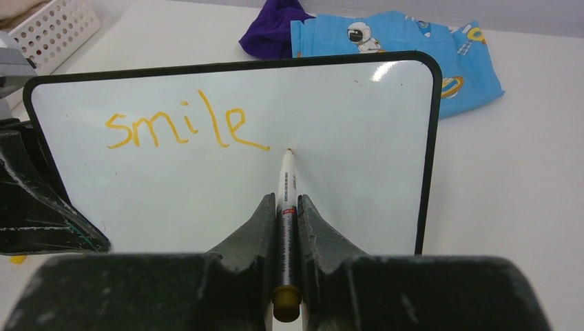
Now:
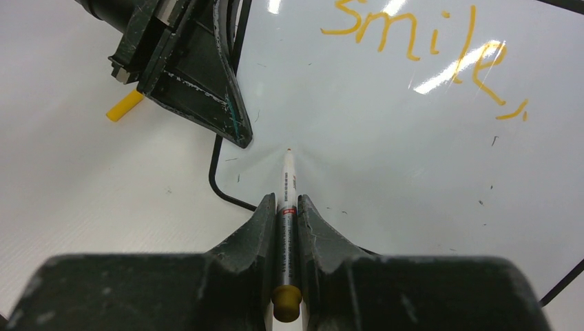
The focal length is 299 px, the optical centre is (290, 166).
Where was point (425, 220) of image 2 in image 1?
hidden
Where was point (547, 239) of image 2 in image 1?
[377, 237]
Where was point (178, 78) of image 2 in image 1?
[12, 229]
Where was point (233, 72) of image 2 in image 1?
[63, 201]
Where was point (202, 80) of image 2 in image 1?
[39, 219]
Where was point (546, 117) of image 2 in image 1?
[305, 146]
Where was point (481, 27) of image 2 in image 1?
[214, 102]
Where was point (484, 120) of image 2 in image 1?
[264, 165]
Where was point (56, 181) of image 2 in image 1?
out of view
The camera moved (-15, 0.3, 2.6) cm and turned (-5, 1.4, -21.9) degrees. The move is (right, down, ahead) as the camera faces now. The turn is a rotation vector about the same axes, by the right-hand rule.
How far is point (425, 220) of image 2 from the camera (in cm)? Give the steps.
Same point in image 1: hidden, so can't triangulate
Depth by eye ~ 23.6 cm
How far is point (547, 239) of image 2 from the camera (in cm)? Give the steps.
Same point in image 1: (377, 237)
Lens distortion: small
Corrected for the turn = (377, 237) rotated by (5, -1.4, 21.9) degrees = (341, 235)
Parallax in x = 341 - 547 = -206 px
Pixels from centre = 341 - 290 = 51 px
Depth = (focal length * move right - pixels from centre * move ahead) / parallax = (299 * (-15) - 51 * 2.6) / (-206) = (-4485 - 132.6) / (-206) = -4617.6 / (-206) = 22.4 cm
